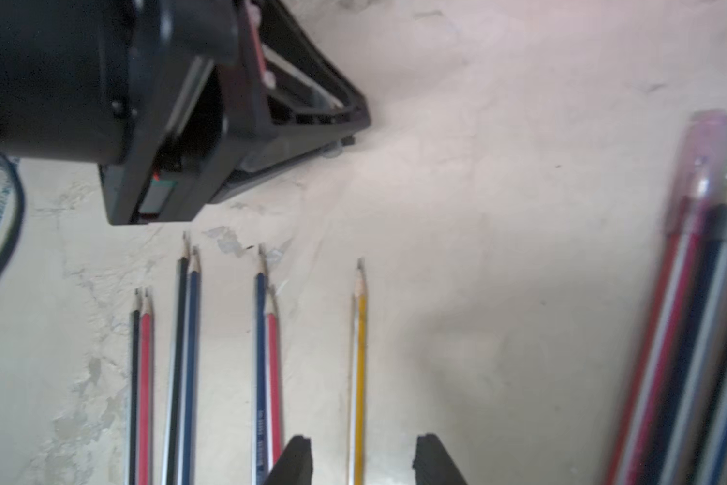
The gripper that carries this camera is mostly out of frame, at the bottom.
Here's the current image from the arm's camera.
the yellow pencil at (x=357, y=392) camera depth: 156 mm
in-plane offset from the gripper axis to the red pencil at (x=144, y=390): 140 mm to the left, then 66 mm down
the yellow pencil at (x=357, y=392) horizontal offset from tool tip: 4 mm to the left
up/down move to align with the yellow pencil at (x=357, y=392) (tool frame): 29 mm down
